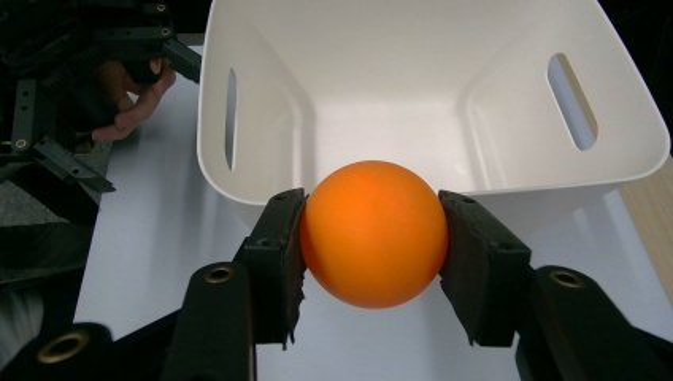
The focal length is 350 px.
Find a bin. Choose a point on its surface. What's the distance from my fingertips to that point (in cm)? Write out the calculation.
Where the fingertips would meet: at (362, 217), depth ~ 11.2 cm
Bin: at (413, 96), depth ~ 36.4 cm
Forward = object depth - fingertip depth = 36.4 - 11.2 = 25.2 cm
Right of the fingertips ~ 7.4 cm
Down from the fingertips ~ -10.9 cm
Straight-line distance = sqrt(forward**2 + right**2 + down**2) = sqrt(25.2**2 + 7.4**2 + (-10.9)**2) = 28.4 cm
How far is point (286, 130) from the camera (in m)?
0.35
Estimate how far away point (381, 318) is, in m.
0.28
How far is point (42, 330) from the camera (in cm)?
39.4
